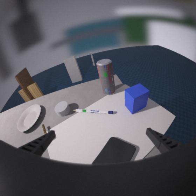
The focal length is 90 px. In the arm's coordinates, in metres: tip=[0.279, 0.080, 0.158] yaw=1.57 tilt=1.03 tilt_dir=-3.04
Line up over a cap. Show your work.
Cap: at (62, 109)
Where the gripper would land if it went straight down: (111, 157)
Gap right in the picture ≈ -0.165 m
Gap up in the picture ≈ 0.173 m
Picture right, in the arm's axes = (cos(yaw), sin(yaw)) = (cos(1.57), sin(1.57)) = (0.001, 1.000)
Picture up, in the arm's axes = (-sin(yaw), cos(yaw)) = (-1.000, 0.001)
Move = gap right · picture right + gap up · picture up = -0.165 · (0.001, 1.000) + 0.173 · (-1.000, 0.001) = (-0.173, -0.165) m
Target = tip + move = (0.279, 0.080) + (-0.173, -0.165) = (0.106, -0.085) m
Length of the move = √((-0.173)² + (-0.165)²) = 0.239 m
Lined up before the move (within 0.02 m)? 0.239 ≥ 0.02, so no
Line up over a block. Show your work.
Block: at (136, 98)
Where the gripper would land if it went straight down: (111, 157)
Gap right in the picture ≈ 0.085 m
Gap up in the picture ≈ 0.128 m
Picture right, in the arm's axes = (cos(yaw), sin(yaw)) = (cos(1.57), sin(1.57)) = (0.001, 1.000)
Picture up, in the arm's axes = (-sin(yaw), cos(yaw)) = (-1.000, 0.001)
Move = gap right · picture right + gap up · picture up = 0.085 · (0.001, 1.000) + 0.128 · (-1.000, 0.001) = (-0.128, 0.085) m
Target = tip + move = (0.279, 0.080) + (-0.128, 0.085) = (0.151, 0.165) m
Length of the move = √((-0.128)² + 0.085²) = 0.154 m
Lined up before the move (within 0.02 m)? 0.154 ≥ 0.02, so no
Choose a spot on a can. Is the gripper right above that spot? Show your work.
Can: at (106, 76)
Where the gripper would land if it went straight down: (111, 157)
Gap right in the picture ≈ 0.015 m, ignoring height (the point only appears left of the landing spot because of the viewpoint)
Gap up in the picture ≈ 0.233 m
Picture right, in the arm's axes = (cos(yaw), sin(yaw)) = (cos(1.57), sin(1.57)) = (0.001, 1.000)
Picture up, in the arm's axes = (-sin(yaw), cos(yaw)) = (-1.000, 0.001)
Move = gap right · picture right + gap up · picture up = 0.015 · (0.001, 1.000) + 0.233 · (-1.000, 0.001) = (-0.233, 0.015) m
Target = tip + move = (0.279, 0.080) + (-0.233, 0.015) = (0.046, 0.095) m
Length of the move = √((-0.233)² + 0.015²) = 0.233 m
Lined up (within 0.02 m)? 0.233 ≥ 0.02, so no
